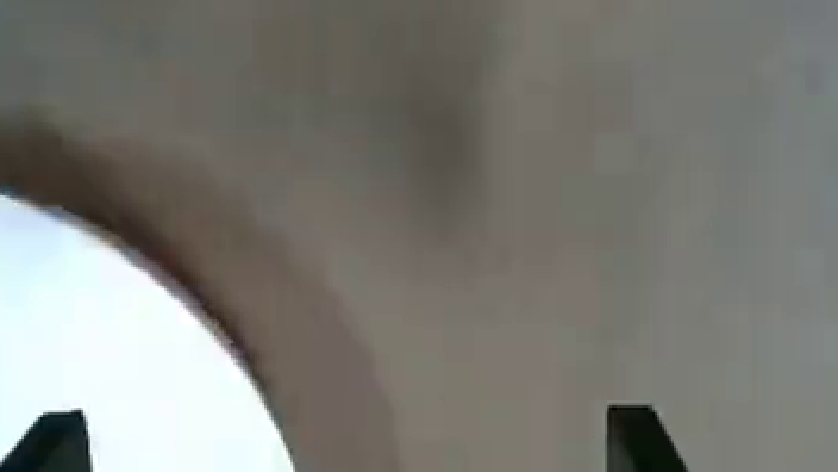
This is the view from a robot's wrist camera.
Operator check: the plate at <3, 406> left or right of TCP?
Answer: left
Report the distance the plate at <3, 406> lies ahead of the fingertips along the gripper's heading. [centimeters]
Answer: approximately 7.2 cm
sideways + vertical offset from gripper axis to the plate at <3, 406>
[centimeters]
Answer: left by 9.4 cm, then down by 3.1 cm
